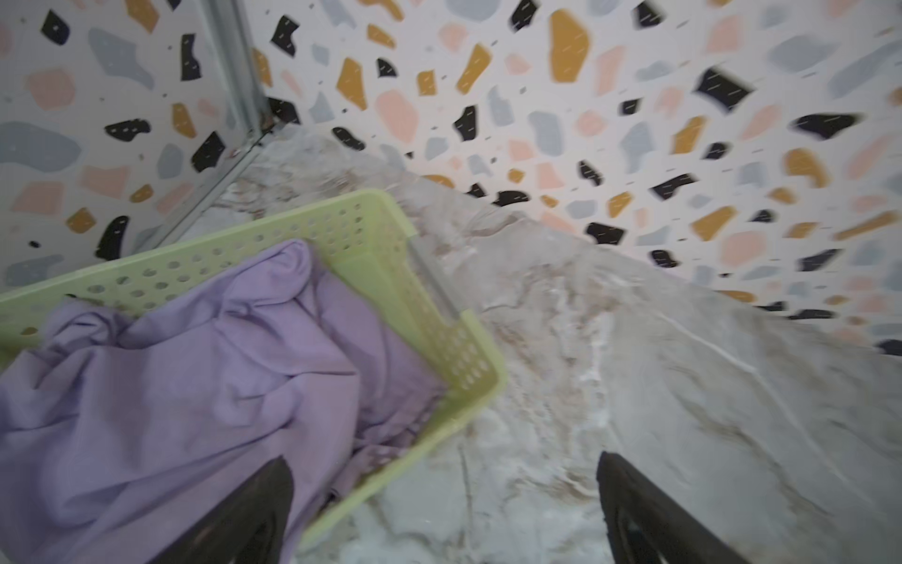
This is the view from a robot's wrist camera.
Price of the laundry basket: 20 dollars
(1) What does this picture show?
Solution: It shows a purple cloth in a light green basket on a marbled surface, with speckled panels behind and dark gripper fingers in front.
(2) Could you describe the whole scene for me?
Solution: A pale green plastic basket with a crumpled lavender cloth in it sits on a marbled grey and white surface. Behind it are white panels with a terrazzo pattern of black, orange, pink and grey-blue patches. Two dark gripper fingers poke in at the bottom edge, and the picture is a little blurry.
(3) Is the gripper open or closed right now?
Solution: The gripper is open, with a wide gap between its two dark fingers.
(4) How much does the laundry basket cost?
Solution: The laundry basket costs 20 dollars.
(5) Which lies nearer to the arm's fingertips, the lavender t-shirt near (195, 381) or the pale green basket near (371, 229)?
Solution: the lavender t-shirt
